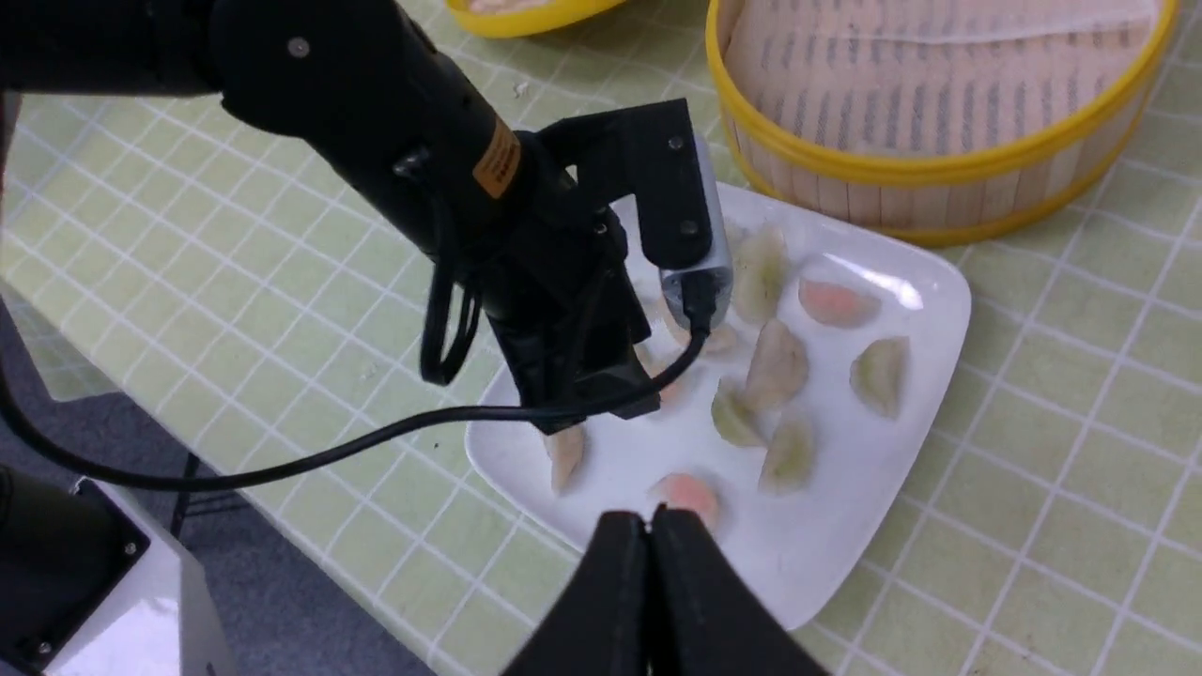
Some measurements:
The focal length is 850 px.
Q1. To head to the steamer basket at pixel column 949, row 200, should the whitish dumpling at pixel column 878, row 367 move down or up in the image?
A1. up

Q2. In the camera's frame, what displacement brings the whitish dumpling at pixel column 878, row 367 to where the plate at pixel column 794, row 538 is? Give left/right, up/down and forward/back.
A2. left: 5.0 centimeters, down: 9.1 centimeters, back: 1.9 centimeters

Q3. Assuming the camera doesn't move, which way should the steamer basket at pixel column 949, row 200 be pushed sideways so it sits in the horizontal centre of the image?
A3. left

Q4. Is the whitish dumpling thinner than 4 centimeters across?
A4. yes

